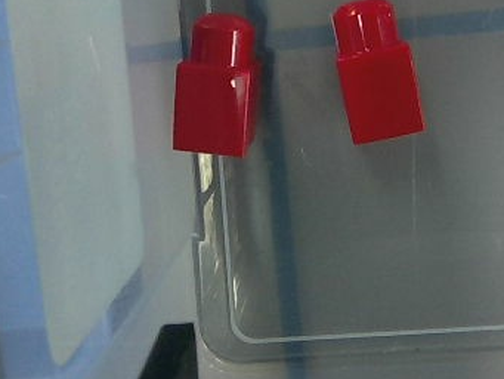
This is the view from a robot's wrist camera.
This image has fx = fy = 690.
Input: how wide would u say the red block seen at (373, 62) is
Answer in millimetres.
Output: The true width of the red block seen at (373, 62) is 30 mm.
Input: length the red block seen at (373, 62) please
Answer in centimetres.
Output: At full length, the red block seen at (373, 62) measures close to 5.7 cm.
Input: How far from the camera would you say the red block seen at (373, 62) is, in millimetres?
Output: In camera coordinates, the red block seen at (373, 62) has a depth of 276 mm.
